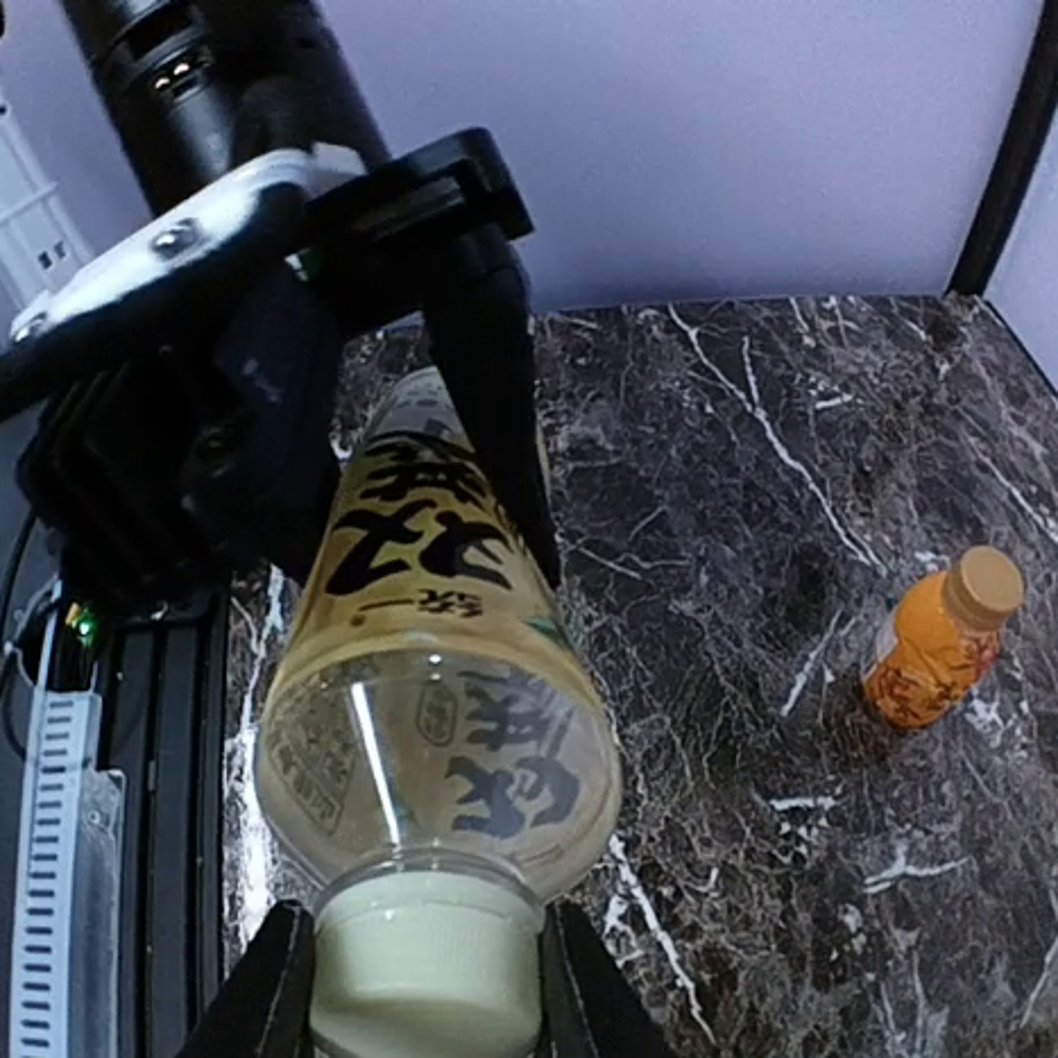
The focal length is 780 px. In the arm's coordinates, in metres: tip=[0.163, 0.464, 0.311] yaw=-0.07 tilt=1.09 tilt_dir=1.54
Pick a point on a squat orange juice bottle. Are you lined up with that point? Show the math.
Squat orange juice bottle: at (934, 644)
Spot straight below the gripper: (427, 939)
Offset right in the image: about 0.242 m
Offset up in the image: about 0.146 m
Image right, in the arm's axes = (cos(yaw), sin(yaw)) = (cos(-0.07), sin(-0.07)) = (0.998, -0.070)
Image up, in the arm's axes = (-sin(yaw), cos(yaw)) = (0.070, 0.998)
Move = offset right * image right + offset up * image up = 0.242 * (0.998, -0.070) + 0.146 * (0.070, 0.998) = (0.252, 0.129) m
Target = tip + move = (0.163, 0.464) + (0.252, 0.129) = (0.415, 0.593) m
Distance to move = sqrt(0.252^2 + 0.129^2) = 0.283 m
Lined up (within 0.02 m)? 0.283 >= 0.02, so no
